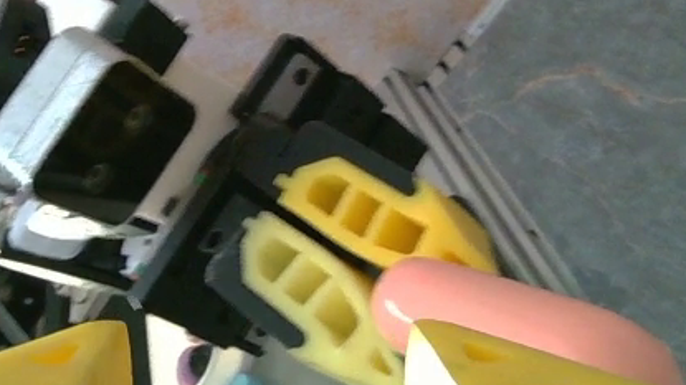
| sideways move to the case | Right by 5 centimeters |
| gripper advance to level with the case | 2 centimeters |
